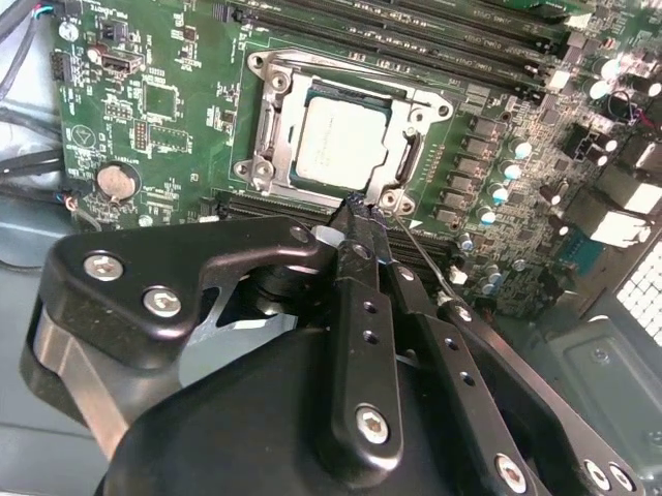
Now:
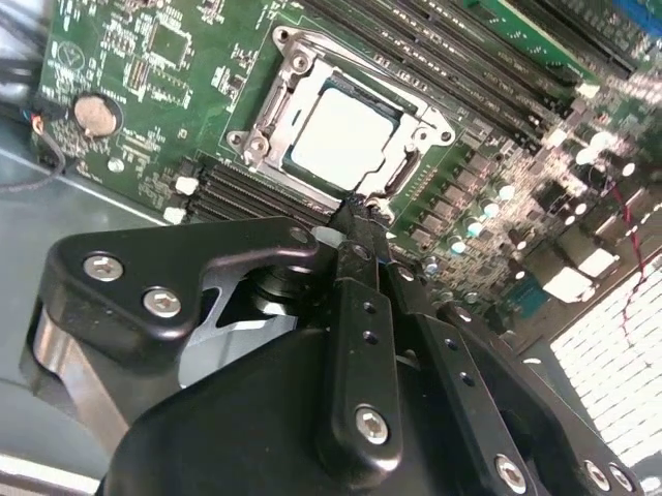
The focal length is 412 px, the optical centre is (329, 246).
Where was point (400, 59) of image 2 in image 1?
[375, 49]
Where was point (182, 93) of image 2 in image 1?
[184, 141]
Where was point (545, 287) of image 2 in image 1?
[593, 237]
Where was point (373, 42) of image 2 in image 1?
[343, 42]
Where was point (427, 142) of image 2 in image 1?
[425, 121]
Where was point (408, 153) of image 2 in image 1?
[409, 138]
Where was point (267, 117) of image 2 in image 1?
[264, 141]
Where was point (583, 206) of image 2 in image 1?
[613, 142]
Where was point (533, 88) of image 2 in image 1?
[521, 36]
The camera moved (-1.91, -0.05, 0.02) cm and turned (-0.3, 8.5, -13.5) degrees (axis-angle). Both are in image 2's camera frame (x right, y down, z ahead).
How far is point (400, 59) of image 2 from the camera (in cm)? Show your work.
Same point in image 1: (375, 49)
Lens distortion: small
Corrected for the turn = (375, 49) rotated by (0.3, -8.5, 13.5) degrees = (359, 58)
Shift in x = 359 - 400 = -41 px
Pixels from centre = 359 - 329 = 30 px
Depth = (focal length * move right - pixels from centre * move ahead) / shift = (412 * (-1.91) - 30 * 0.02) / (-41) = (-786.92 - 0.6) / (-41) = -787.52 / (-41) = 19.2 cm
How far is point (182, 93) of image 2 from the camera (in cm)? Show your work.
Same point in image 1: (184, 141)
Lens distortion: small
Corrected for the turn = (184, 141) rotated by (0.3, -8.5, 13.5) degrees = (143, 92)
Shift in x = 143 - 182 = -39 px
Pixels from centre = 143 - 329 = -186 px
Depth = (focal length * move right - pixels from centre * move ahead) / shift = (412 * (-1.91) - (-186) * 0.02) / (-39) = (-786.92 - (-3.72)) / (-39) = -783.2 / (-39) = 20.1 cm
